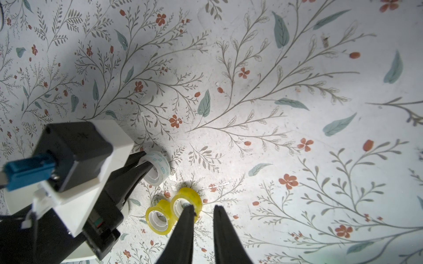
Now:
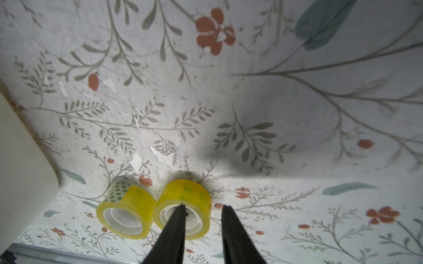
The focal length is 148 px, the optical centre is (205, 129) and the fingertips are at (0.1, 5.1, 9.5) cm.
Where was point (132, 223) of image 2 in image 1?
[163, 224]
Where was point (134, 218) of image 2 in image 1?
[164, 219]
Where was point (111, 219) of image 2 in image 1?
[153, 222]
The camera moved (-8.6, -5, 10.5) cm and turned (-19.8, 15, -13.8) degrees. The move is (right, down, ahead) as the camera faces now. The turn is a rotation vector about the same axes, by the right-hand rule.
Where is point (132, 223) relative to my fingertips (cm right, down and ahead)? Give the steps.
Same point in image 1: (163, 224)
Lens distortion: small
Without the rotation = (163, 224) rotated by (19.8, -15, 13.8) degrees = (110, 154)
Disparity in y = 154 - 223 = -69 px
Pixels from centre = 154 - 129 = 25 px
Depth = (focal length * move down - pixels from centre * move ahead) / disparity = (148 * (-5) - 25 * 10.5) / (-69) = (-740 - 262.5) / (-69) = -1002.5 / (-69) = 14.5 cm
Right of the camera ~ -7.2 cm
Down from the camera ~ 8.7 cm
Offset = (right, down, depth) - fingertips = (-7.2, 8.7, 14.5) - (0.1, 5.1, 9.5) = (-7.3, 3.6, 5.0) cm
Between the fingers? no
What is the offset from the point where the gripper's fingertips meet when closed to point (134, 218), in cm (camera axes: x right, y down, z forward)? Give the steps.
Same point in image 1: (164, 219)
Lens distortion: small
Without the rotation = (164, 219) rotated by (19.8, -15, 13.8) degrees = (112, 150)
Disparity in y = 150 - 218 = -68 px
Pixels from centre = 150 - 129 = 21 px
Depth = (focal length * move down - pixels from centre * move ahead) / disparity = (148 * (-5) - 21 * 10.5) / (-68) = (-740 - 220.5) / (-68) = -960.5 / (-68) = 14.1 cm
Right of the camera ~ -6.7 cm
Down from the camera ~ 8.0 cm
Offset = (right, down, depth) - fingertips = (-6.7, 8.0, 14.1) - (0.1, 5.1, 9.5) = (-6.8, 2.9, 4.6) cm
Between the fingers? no
